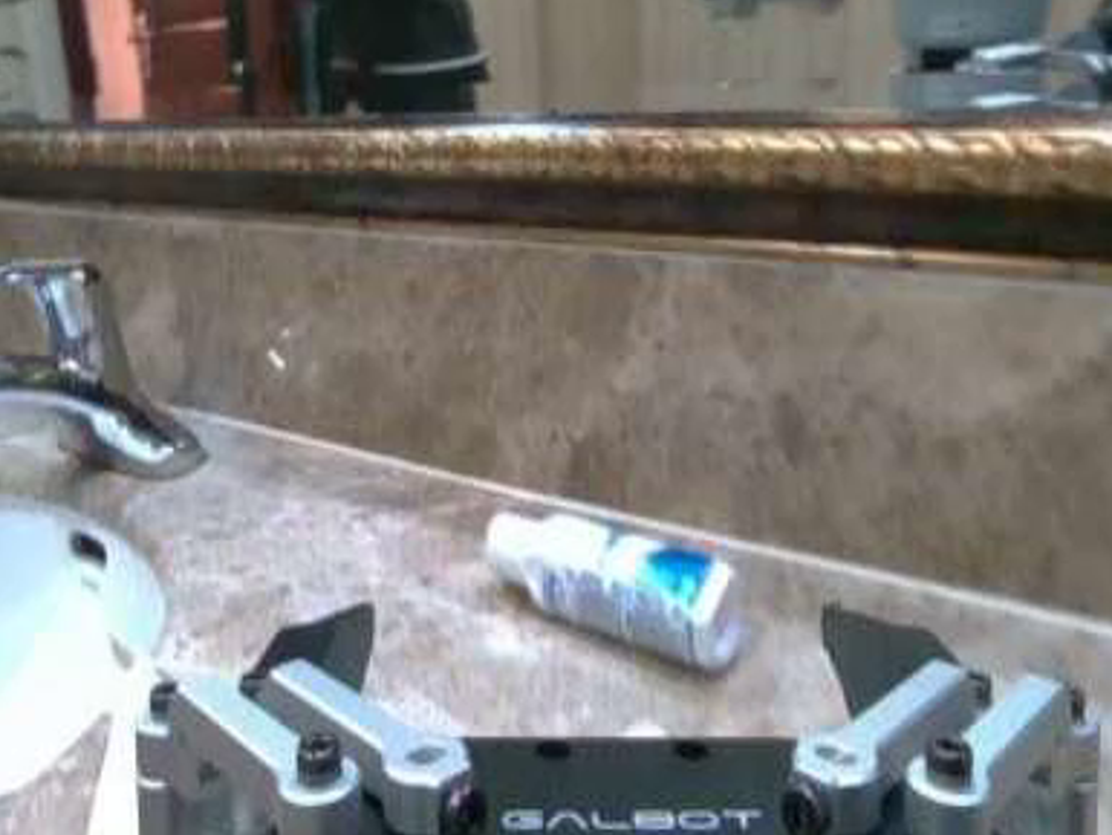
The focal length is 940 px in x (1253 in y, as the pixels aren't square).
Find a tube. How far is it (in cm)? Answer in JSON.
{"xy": [616, 582], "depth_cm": 44.9}
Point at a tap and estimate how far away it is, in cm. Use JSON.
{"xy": [53, 368], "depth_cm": 66.1}
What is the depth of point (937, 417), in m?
0.456
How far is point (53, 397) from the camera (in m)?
0.652
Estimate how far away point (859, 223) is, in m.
0.459
